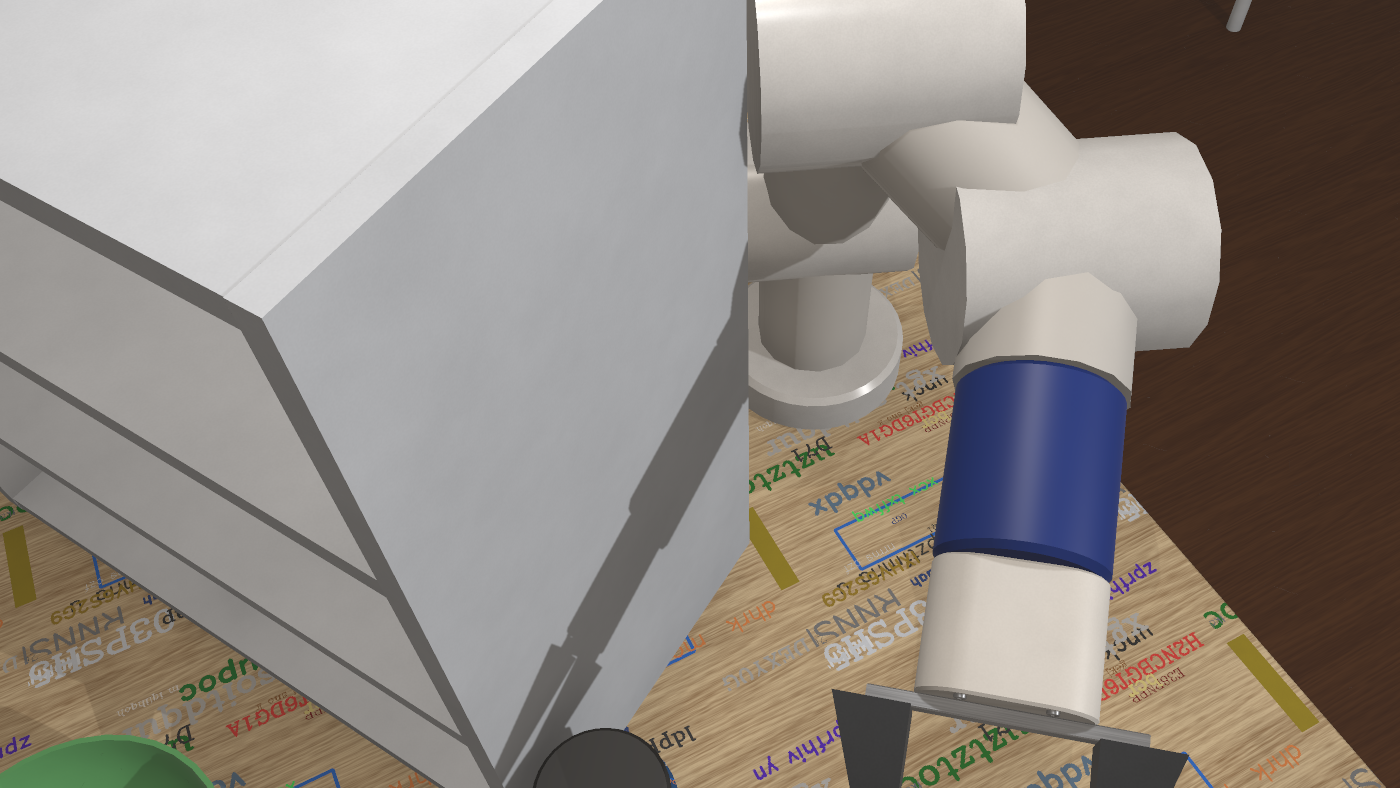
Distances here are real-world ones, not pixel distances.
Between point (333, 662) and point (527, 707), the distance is 22 cm.
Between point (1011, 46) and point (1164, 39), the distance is 214 cm.
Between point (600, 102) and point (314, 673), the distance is 47 cm.
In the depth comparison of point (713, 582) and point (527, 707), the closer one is point (527, 707).
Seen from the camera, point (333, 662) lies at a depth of 71 cm.
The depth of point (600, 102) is 38 cm.
